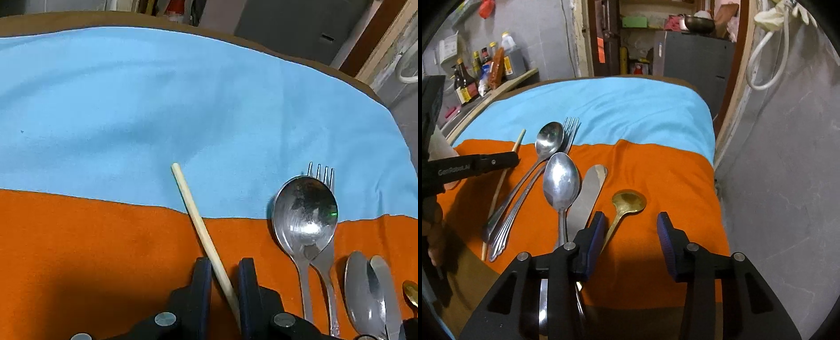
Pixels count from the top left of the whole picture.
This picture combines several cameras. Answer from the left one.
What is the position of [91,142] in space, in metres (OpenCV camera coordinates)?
(-0.060, -0.015, 0.131)

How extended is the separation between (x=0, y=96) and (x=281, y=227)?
0.591 ft

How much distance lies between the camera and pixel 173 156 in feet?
0.48

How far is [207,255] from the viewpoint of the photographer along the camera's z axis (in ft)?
0.40

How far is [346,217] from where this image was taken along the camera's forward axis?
0.17 meters

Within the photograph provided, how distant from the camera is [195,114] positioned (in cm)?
16.5

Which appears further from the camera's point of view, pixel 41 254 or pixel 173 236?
pixel 173 236

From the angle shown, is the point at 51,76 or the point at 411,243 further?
the point at 411,243

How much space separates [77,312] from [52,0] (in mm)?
627

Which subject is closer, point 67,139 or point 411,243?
point 67,139

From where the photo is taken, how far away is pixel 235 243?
130mm

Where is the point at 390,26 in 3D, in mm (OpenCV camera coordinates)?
(518, -438, 587)

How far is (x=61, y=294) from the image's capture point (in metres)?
0.09

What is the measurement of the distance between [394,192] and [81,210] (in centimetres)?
23.4

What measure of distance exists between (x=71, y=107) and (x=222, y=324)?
0.441ft

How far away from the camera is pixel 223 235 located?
13.2 cm

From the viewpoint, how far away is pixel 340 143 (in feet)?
0.66
